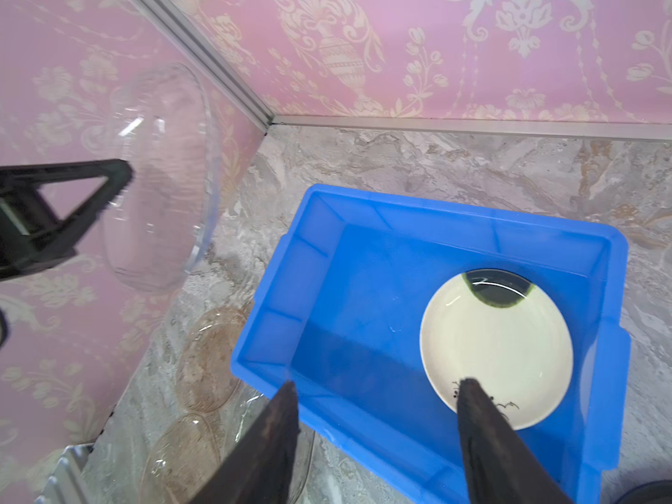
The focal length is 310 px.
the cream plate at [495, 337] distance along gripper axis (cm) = 19.2
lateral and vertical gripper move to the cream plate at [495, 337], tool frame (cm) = right 13.2, down 17.2
